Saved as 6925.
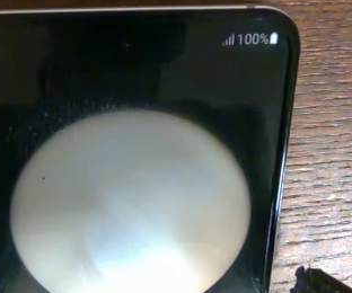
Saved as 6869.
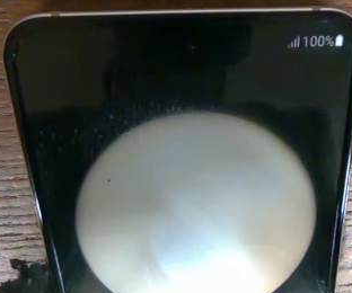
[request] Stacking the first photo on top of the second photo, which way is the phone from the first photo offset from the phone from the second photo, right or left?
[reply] Left.
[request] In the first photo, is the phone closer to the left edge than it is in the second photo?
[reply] Yes.
